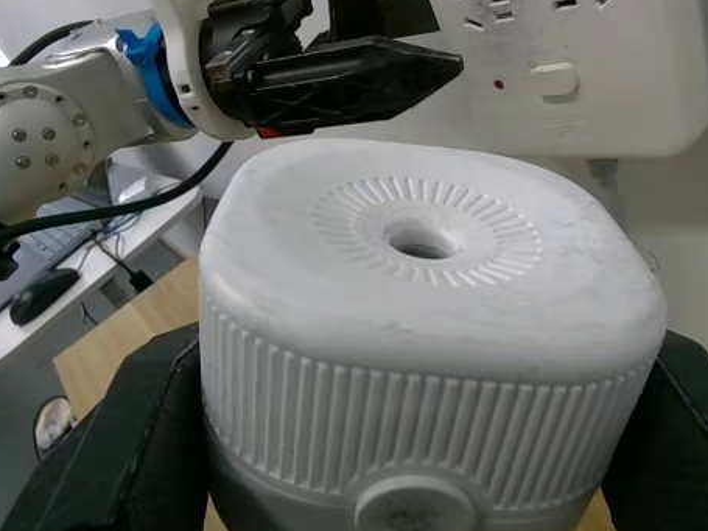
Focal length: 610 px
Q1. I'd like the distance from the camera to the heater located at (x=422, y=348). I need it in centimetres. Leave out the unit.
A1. 6.1

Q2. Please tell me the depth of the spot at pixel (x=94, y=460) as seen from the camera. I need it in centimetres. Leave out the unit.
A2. 6.2

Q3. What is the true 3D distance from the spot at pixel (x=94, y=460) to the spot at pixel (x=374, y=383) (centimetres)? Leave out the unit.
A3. 3.0

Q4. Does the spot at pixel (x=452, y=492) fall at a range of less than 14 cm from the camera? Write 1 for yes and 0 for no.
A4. 1

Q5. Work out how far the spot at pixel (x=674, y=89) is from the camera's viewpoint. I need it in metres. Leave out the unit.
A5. 0.218

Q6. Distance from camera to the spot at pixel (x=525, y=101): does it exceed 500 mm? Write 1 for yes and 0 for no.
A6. 0

